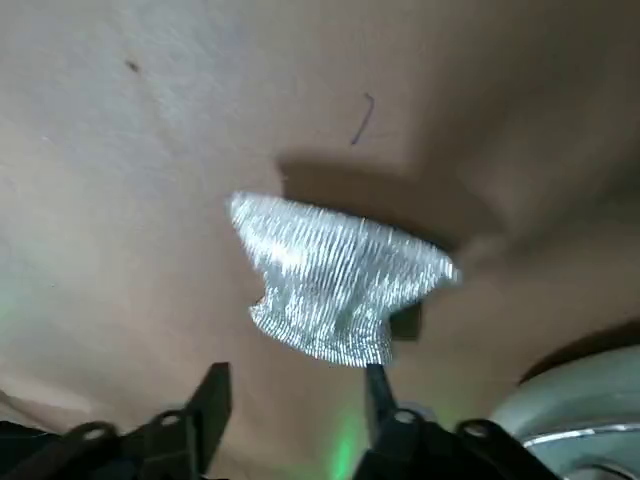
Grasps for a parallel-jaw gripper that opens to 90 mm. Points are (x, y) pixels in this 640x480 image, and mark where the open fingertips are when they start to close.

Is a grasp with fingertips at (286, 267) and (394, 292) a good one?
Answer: No

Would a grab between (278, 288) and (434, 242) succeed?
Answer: No

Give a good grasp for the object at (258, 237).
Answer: [[247, 289], [407, 321]]

